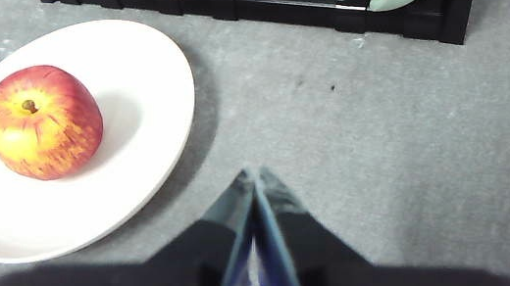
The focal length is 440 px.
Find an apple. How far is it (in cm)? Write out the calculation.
Pixel: (41, 121)
Endpoints: (0, 81), (84, 165)
Apparent size = sqrt((84 - 0)^2 + (165 - 81)^2) = 119 px
Physical size ≈ 7.6 cm
Distance from the camera = focal length * physical size / apparent size = 440 * 7.6 / 119 = 28.1 cm
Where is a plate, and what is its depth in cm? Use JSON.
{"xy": [134, 80], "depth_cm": 35.5}
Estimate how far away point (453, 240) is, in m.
0.240
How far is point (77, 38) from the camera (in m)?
0.372
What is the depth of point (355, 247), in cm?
24.9
